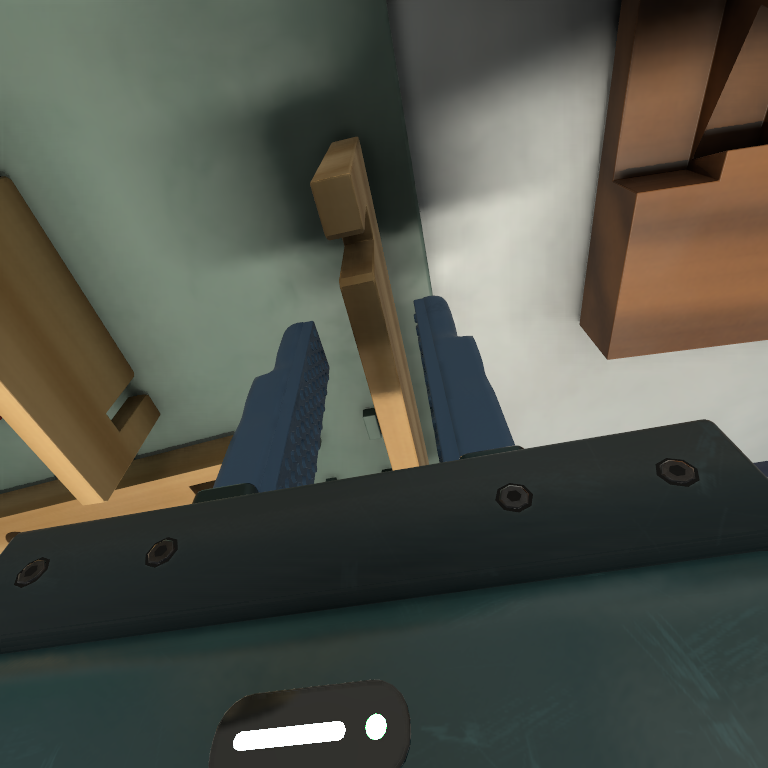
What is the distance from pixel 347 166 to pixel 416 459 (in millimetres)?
116

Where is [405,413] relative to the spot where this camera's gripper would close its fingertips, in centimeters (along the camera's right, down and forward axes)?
(1.3, 2.8, 2.4)

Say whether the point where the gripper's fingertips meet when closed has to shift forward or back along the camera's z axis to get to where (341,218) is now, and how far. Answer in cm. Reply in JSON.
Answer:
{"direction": "back", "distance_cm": 2.0}

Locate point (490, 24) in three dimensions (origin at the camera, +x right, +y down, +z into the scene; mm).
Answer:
(42, -141, 175)

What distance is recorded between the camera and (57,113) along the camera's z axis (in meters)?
0.182

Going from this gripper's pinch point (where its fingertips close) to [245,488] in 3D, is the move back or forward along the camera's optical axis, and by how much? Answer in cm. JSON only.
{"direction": "back", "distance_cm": 6.7}

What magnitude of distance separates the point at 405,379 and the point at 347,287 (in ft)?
0.238

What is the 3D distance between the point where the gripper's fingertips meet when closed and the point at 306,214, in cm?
9.0

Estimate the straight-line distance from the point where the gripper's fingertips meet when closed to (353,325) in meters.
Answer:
0.006

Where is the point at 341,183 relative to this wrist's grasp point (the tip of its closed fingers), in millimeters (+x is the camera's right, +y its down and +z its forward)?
(-7, -40, -26)

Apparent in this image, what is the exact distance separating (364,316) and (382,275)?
0.119 feet

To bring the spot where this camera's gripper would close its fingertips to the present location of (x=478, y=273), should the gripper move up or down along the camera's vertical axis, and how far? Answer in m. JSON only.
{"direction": "up", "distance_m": 0.042}

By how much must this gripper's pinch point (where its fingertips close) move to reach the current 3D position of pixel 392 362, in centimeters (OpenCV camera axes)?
(0.8, 0.9, 1.0)

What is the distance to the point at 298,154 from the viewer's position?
19.3 centimetres

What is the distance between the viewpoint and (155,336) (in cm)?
24.4

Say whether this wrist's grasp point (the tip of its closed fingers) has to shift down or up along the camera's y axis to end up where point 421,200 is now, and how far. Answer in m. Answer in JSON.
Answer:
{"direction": "up", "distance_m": 0.071}

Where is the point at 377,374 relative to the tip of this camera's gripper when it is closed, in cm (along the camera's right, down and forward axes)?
(0.3, 1.3, 1.3)

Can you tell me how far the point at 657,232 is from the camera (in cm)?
18.4

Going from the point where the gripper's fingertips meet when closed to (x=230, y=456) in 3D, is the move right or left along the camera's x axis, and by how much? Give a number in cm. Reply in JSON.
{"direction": "left", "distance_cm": 2.9}

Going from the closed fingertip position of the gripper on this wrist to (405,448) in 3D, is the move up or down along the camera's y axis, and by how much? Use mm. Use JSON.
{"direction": "down", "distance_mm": 44}
